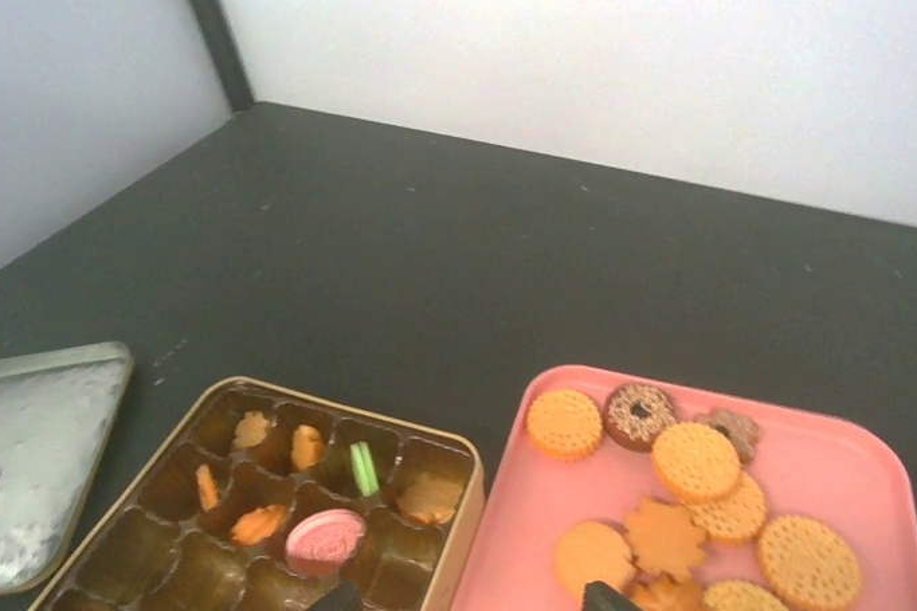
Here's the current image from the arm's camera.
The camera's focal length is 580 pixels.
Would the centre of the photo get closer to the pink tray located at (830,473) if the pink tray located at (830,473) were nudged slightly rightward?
no
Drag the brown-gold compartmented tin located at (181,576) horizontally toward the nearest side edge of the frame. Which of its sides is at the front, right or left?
left
